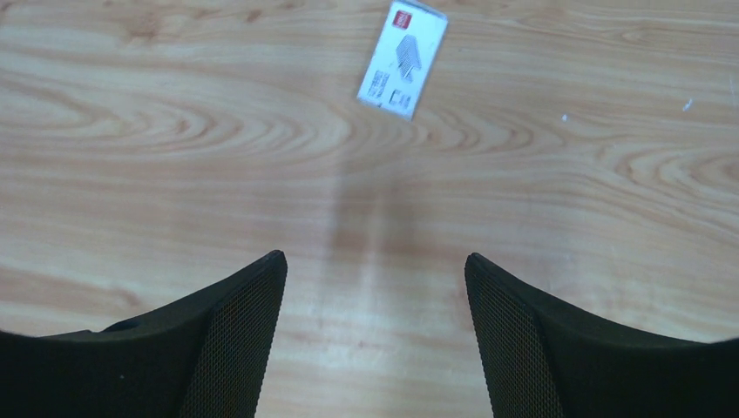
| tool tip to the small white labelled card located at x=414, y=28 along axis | 11.8cm. |
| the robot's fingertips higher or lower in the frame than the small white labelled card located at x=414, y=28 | Lower. |
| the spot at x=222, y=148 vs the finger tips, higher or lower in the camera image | Higher. |
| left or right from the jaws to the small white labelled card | Right. |
